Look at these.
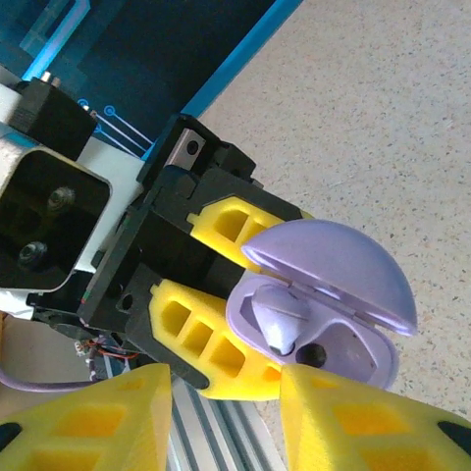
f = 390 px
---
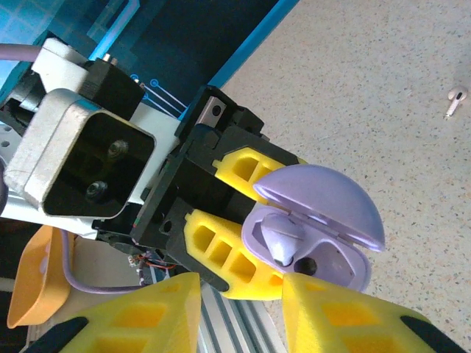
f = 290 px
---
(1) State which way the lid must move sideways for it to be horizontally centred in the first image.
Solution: left
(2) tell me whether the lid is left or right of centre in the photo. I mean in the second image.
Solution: right
